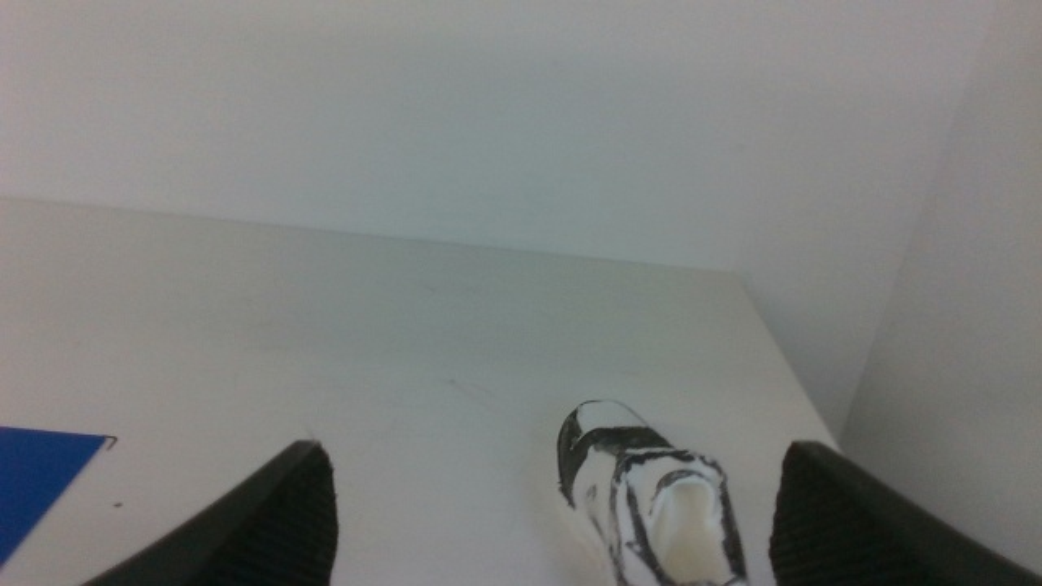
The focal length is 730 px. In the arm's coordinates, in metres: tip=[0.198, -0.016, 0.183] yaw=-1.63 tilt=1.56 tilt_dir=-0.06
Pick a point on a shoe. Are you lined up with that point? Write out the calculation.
Shoe: at (647, 495)
Going straight down, the gripper lands: below the picture
Offset right in the picture ≈ 0.045 m
Offset up in the picture ≈ 0.130 m
Picture right, in the arm's axes = (cos(yaw), sin(yaw)) = (cos(-1.63), sin(-1.63)) = (-0.059, -0.998)
Picture up, in the arm's axes = (-sin(yaw), cos(yaw)) = (0.998, -0.059)
Move = offset right · picture right + offset up · picture up = 0.045 · (-0.059, -0.998) + 0.130 · (0.998, -0.059) = (0.127, -0.053) m
Goal = tip + move = (0.198, -0.016) + (0.127, -0.053) = (0.325, -0.069) m
Length of the move = √(0.127² + (-0.053)²) = 0.138 m
Lined up (within 0.02 m)? 0.138 ≥ 0.02, so no
